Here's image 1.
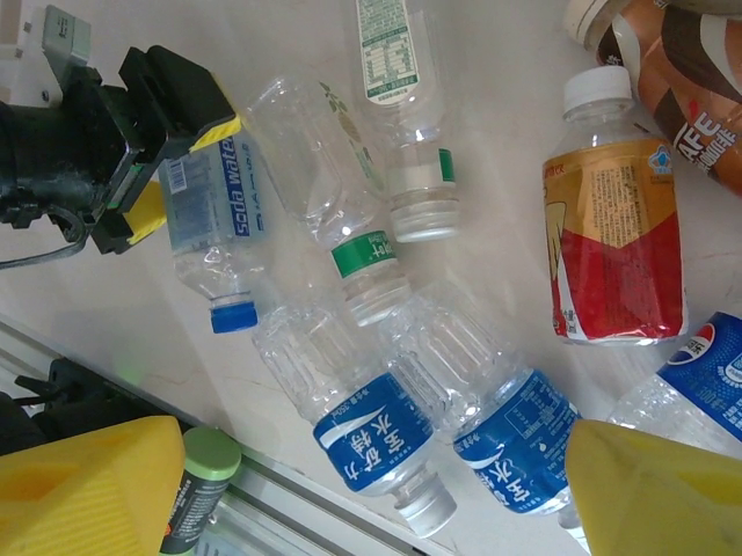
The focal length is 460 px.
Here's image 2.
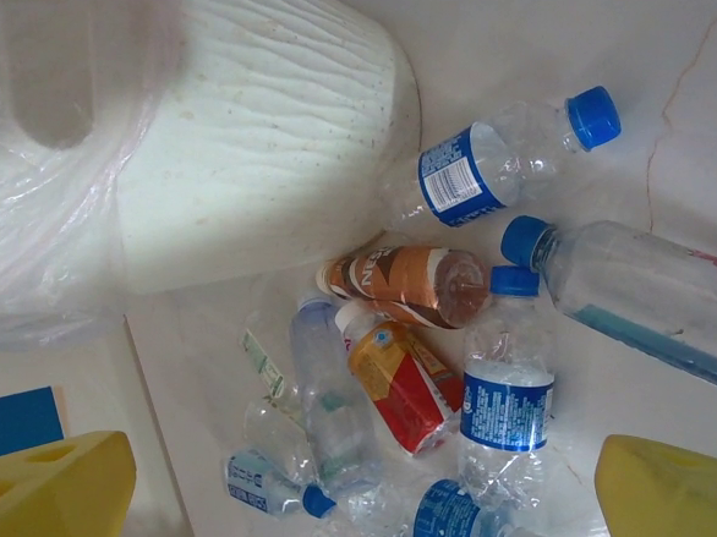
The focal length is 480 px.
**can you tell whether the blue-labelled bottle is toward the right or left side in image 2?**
right

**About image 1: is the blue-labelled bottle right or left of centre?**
left

